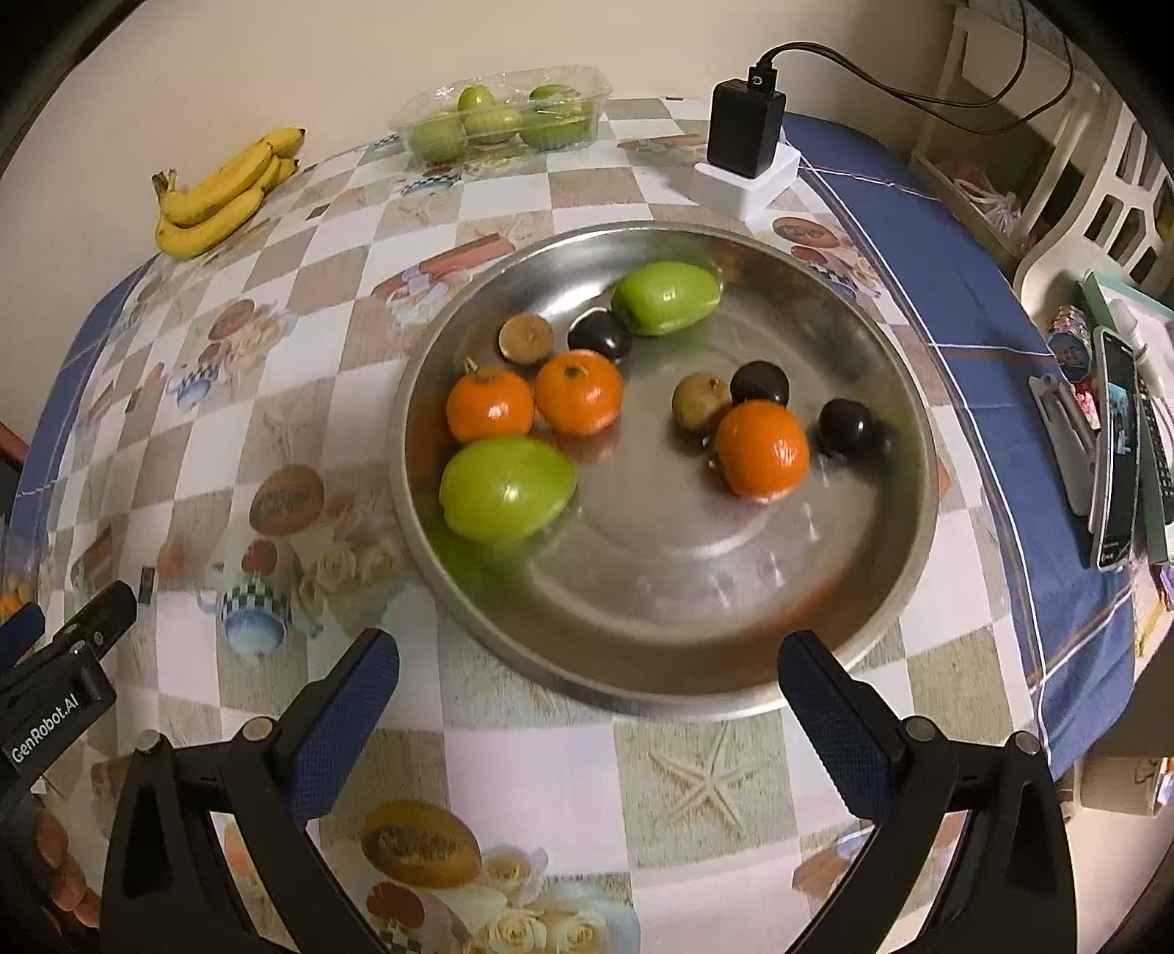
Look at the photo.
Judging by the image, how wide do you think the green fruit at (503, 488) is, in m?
0.049m
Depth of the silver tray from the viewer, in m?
0.170m
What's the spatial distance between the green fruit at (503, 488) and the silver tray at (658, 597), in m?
0.072m
